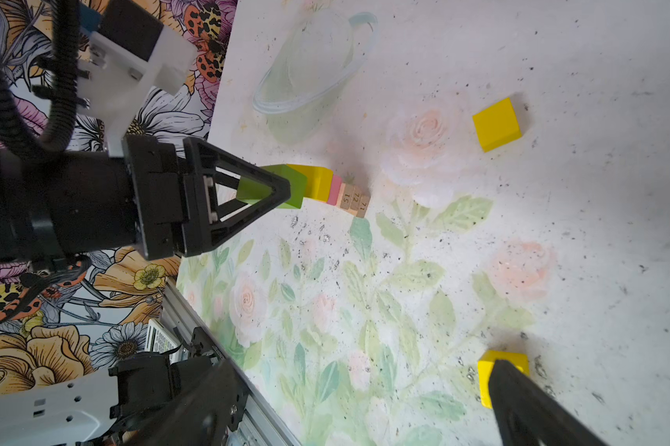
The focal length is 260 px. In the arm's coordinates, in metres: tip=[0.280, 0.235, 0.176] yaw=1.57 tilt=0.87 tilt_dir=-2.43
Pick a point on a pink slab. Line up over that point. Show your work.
Pink slab: at (333, 191)
Spot straight below the gripper: (478, 313)
Offset right in the picture ≈ -0.118 m
Offset up in the picture ≈ 0.109 m
Picture right, in the arm's axes = (cos(yaw), sin(yaw)) = (cos(1.57), sin(1.57)) = (0.001, 1.000)
Picture up, in the arm's axes = (-sin(yaw), cos(yaw)) = (-1.000, 0.001)
Move = offset right × picture right + offset up × picture up = -0.118 × (0.001, 1.000) + 0.109 × (-1.000, 0.001) = (-0.109, -0.118) m
New position = tip + move = (0.280, 0.235) + (-0.109, -0.118) = (0.171, 0.117) m
Distance to move = √((-0.109)² + (-0.118)²) = 0.161 m
Lined up already (within 0.02 m)? 0.161 ≥ 0.02, so no
